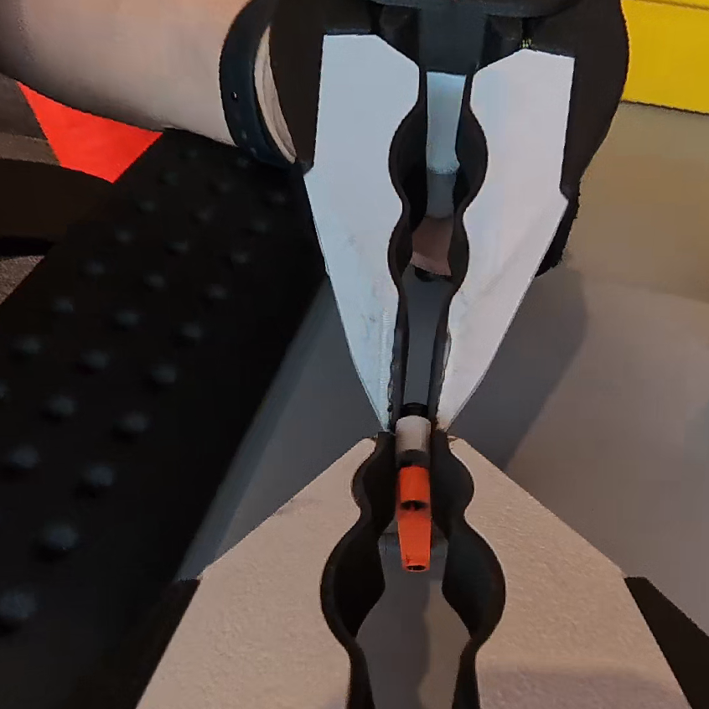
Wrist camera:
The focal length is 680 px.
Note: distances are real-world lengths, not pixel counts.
Operator: Quick check: how far is the spot at (183, 699) from the spot at (32, 640)?
Robot: 4.3 in.
Operator: Is the spot at (183, 699) nearer to the camera than the spot at (48, 463), or the other way round?
Robot: The spot at (183, 699).
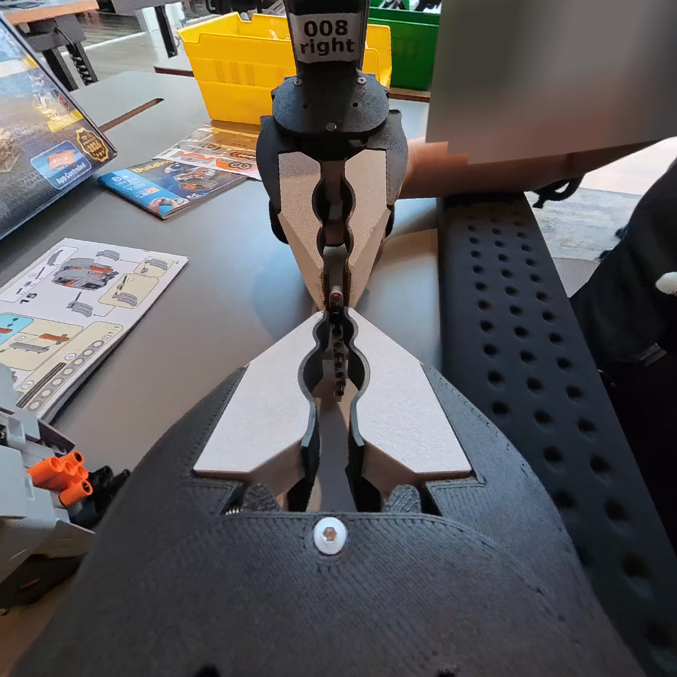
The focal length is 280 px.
Operator: Quick check: how far is the spot at (237, 47) from the spot at (23, 529)?
Robot: 21.7 in.
Operator: Is the spot at (554, 240) nearer to the camera than the spot at (274, 138), or the other way round?
Robot: The spot at (274, 138).
